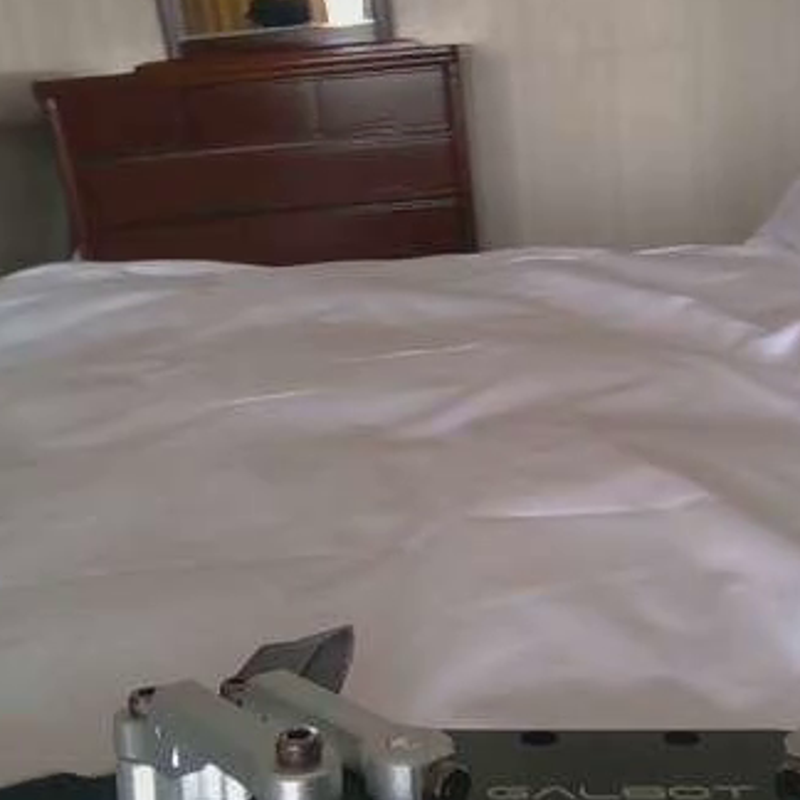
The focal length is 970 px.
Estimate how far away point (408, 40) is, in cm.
301.0
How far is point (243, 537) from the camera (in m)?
0.576
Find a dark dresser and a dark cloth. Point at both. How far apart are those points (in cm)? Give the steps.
Dark dresser: pixel (290, 156), depth ≈ 269.6 cm
Dark cloth: pixel (267, 11), depth ≈ 297.1 cm
Difference across the image ≈ 54.8 cm
Depth difference = 297.1 − 269.6 = 27.5 cm
Total distance = √(difference across the image² + depth difference²) = √(54.8² + 27.5²) = 61.3 cm
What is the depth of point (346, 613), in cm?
48.7
